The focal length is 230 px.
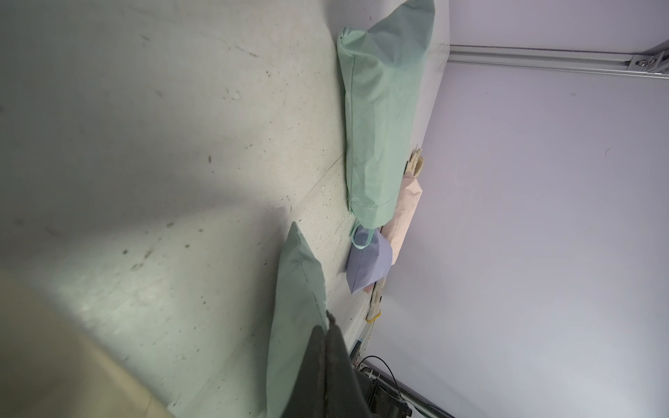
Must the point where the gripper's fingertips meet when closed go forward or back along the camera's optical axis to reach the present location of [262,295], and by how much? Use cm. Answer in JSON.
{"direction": "forward", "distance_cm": 5.7}

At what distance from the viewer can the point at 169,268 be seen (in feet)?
0.298

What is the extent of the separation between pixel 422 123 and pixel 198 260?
1.815ft

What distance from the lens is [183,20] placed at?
0.233ft

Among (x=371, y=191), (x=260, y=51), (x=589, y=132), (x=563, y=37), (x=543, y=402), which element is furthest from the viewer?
(x=543, y=402)

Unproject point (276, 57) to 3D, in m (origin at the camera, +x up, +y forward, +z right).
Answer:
(0.063, 0.107, -0.024)

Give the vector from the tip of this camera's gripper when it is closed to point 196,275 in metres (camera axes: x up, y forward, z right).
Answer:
(0.022, 0.008, -0.058)

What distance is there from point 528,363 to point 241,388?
2.774ft

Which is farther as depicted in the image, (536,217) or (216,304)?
(536,217)

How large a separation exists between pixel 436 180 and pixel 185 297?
0.709m

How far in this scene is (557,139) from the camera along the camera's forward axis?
22.15 inches

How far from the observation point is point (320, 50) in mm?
133

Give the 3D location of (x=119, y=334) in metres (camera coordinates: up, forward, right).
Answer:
(-0.042, 0.081, -0.073)

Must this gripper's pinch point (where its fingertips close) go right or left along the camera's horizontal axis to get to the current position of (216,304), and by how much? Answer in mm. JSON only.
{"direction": "left", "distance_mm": 57}

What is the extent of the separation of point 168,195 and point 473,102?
0.743 metres

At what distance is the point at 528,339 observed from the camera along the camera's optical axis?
25.53 inches

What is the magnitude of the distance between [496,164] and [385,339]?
63.8 centimetres

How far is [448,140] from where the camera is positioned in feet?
2.179

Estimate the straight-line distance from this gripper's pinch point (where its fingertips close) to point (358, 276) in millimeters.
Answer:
201

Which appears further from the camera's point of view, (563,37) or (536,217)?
(536,217)

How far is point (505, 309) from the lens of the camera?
66.2 cm

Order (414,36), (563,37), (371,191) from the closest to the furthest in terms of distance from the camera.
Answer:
(414,36), (371,191), (563,37)

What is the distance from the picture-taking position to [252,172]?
0.115 metres

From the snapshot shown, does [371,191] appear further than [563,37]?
No

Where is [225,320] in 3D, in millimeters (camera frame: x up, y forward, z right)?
(-59, 127, -56)

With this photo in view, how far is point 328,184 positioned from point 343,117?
0.050 m

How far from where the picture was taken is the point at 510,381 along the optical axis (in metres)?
0.685
